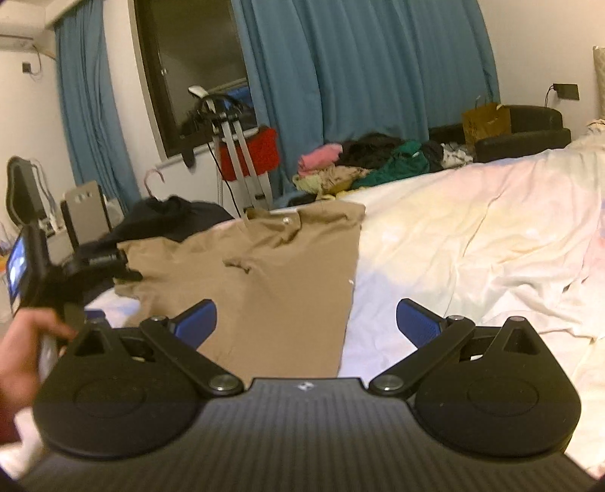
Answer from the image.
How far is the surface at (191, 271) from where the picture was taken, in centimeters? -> 49.0 cm.
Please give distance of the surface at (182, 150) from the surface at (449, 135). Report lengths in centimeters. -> 177.3 cm.
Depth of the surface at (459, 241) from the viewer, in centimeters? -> 39.4 cm.
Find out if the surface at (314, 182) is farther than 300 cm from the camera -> Nope.
